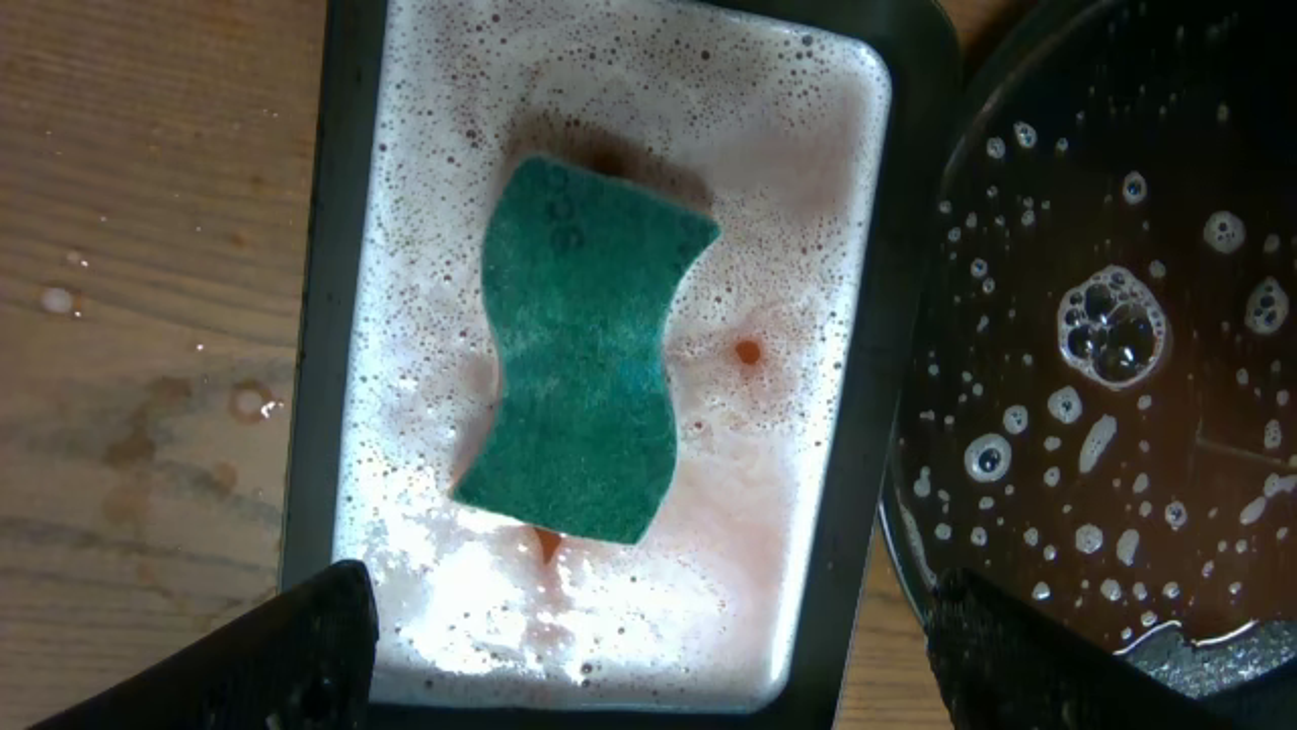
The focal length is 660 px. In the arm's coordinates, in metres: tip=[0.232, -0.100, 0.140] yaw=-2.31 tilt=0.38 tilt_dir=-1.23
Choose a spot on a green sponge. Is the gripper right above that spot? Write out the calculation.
Green sponge: at (592, 246)
Where the gripper would land: (578, 423)
Error right in the picture ~ 0.005 m
Error up in the picture ~ 0.057 m
Picture right, in the arm's axes = (cos(yaw), sin(yaw)) = (cos(-2.31), sin(-2.31)) = (-0.674, -0.739)
Picture up, in the arm's axes = (-sin(yaw), cos(yaw)) = (0.739, -0.674)
Move = error right * picture right + error up * picture up = 0.005 * (-0.674, -0.739) + 0.057 * (0.739, -0.674) = (0.039, -0.042) m
Goal = tip + move = (0.232, -0.100) + (0.039, -0.042) = (0.271, -0.142) m
Distance to move = sqrt(0.039**2 + (-0.042)**2) = 0.057 m
Lined up (within 0.02 m)? 0.057 >= 0.02, so no
